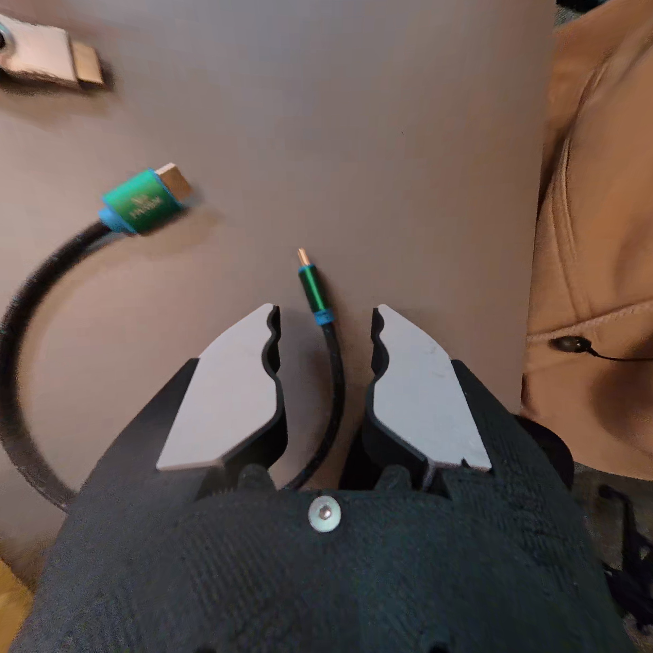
If I'm looking through this camera, how far away is the surface at (x=138, y=491)? Answer: 5.6 centimeters.
Work out how far the surface at (x=302, y=268) is from the camera's viewpoint. Answer: 14.7 centimeters.
Would you say the surface at (x=195, y=262) is behind the surface at (x=641, y=385), depth-wise, from the camera's view? Answer: No.
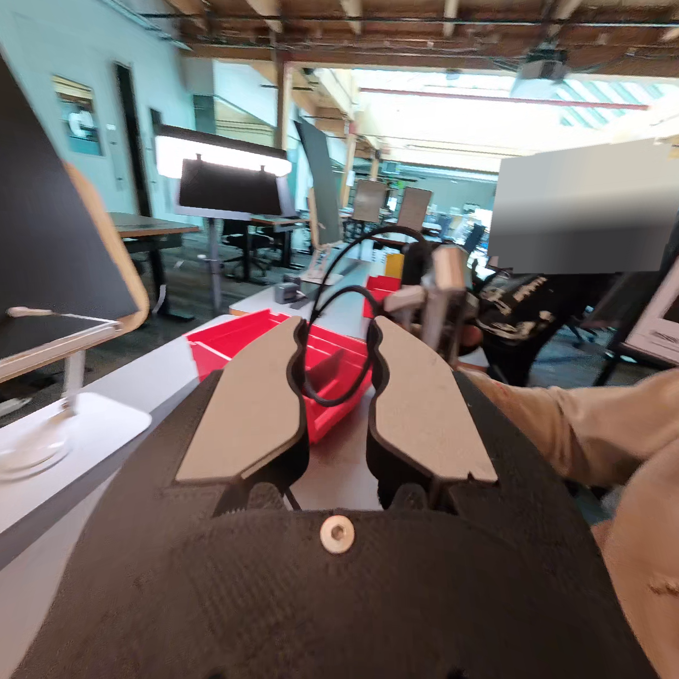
If I'm looking through this camera, how far away is the surface at (x=494, y=67)? Answer: 384.8 centimeters.
Work out how far the surface at (x=653, y=74) is from the camera's viewpoint. Answer: 341.7 centimeters.
Would you say the surface at (x=569, y=42) is behind the surface at (x=387, y=470), depth-wise, from the camera's view? Answer: Yes.
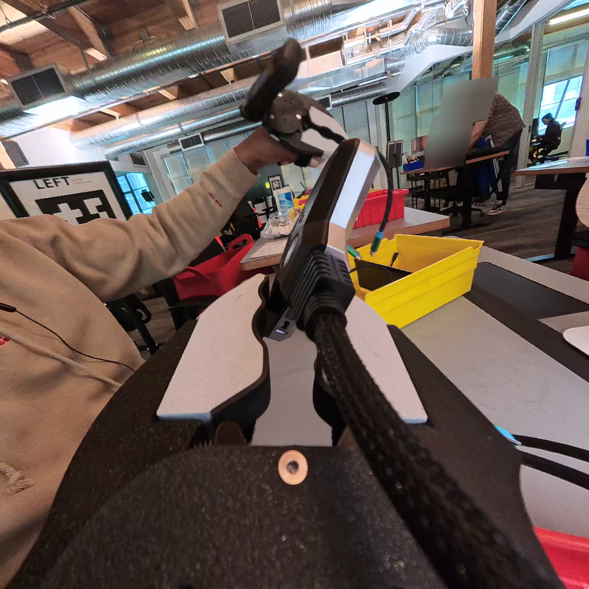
If I'm looking through this camera, how far away is the surface at (x=4, y=82)? Answer: 319.7 centimeters.
Work out how far the surface at (x=282, y=338) is from the camera's viewpoint. Answer: 13.0 centimeters.
Would you say the surface at (x=470, y=352) is behind the surface at (x=262, y=225), depth-wise, from the camera's view? Answer: No.
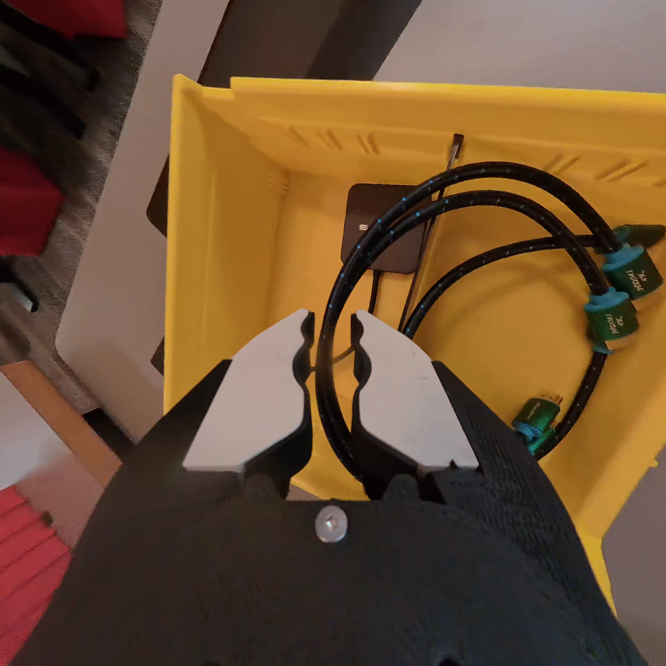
If I'm looking through this camera, how far away is the surface at (x=211, y=104)? Answer: 15.3 centimeters.
Work out how far the surface at (x=556, y=300) is from the camera's viewpoint. Answer: 19.2 centimeters.
Would you say the surface at (x=26, y=122) is behind the surface at (x=550, y=259), depth-wise, from the camera's view? Answer: Yes.
